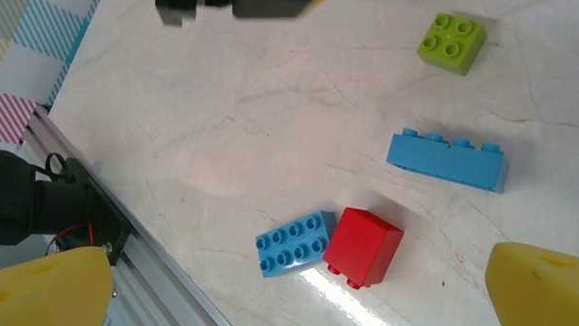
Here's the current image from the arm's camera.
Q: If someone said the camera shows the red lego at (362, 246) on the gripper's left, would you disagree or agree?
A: Disagree.
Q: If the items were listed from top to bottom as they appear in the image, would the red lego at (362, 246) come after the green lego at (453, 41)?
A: Yes.
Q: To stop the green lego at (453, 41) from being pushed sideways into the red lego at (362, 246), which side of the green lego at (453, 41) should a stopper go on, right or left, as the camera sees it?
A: Left.
